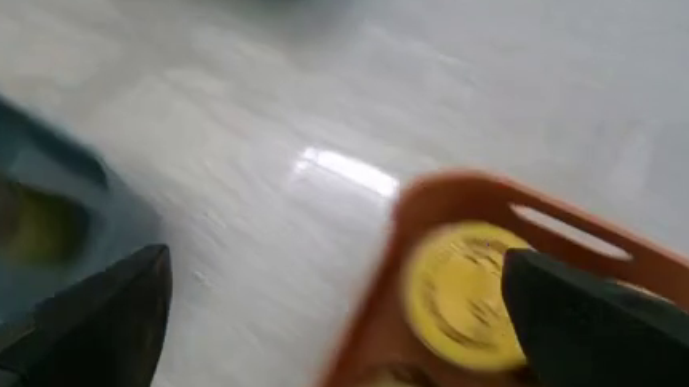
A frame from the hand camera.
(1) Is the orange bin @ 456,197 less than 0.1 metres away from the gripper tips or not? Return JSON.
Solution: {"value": false}
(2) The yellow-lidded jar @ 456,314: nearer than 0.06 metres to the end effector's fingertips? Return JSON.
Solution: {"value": false}
